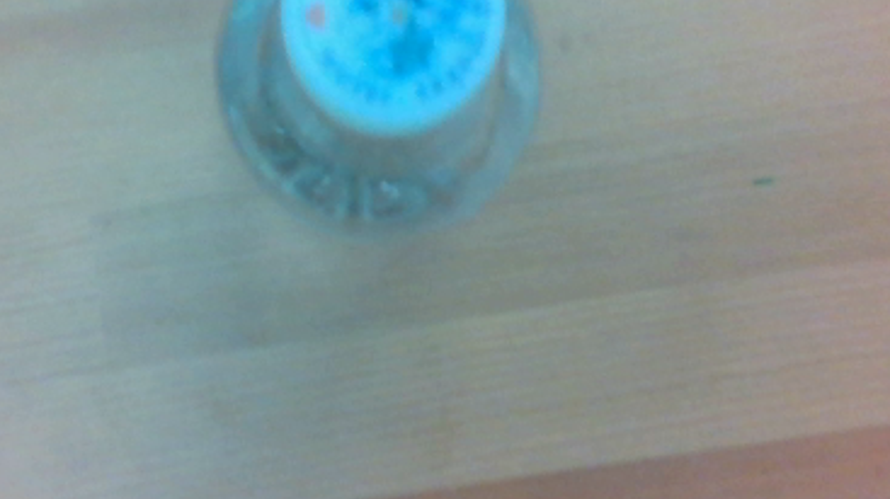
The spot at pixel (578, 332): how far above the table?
Approx. 0.0 centimeters.

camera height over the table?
Approx. 41.7 centimeters.

